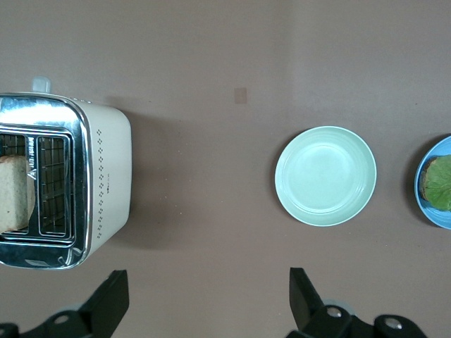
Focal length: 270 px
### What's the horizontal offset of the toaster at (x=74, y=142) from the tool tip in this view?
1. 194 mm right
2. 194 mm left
2. 194 mm left

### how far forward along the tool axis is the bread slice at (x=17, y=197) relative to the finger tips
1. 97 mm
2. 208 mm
2. 208 mm

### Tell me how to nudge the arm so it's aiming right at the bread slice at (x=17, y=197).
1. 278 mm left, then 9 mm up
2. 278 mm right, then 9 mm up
1. 278 mm left, then 9 mm up

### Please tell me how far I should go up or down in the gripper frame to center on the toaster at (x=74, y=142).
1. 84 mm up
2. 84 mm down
1. 84 mm up

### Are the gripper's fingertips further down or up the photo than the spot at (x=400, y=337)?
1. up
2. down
1. up

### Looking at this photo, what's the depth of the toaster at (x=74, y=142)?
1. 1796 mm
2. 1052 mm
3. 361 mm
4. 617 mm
3. 361 mm

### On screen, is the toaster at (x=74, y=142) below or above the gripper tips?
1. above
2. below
1. above

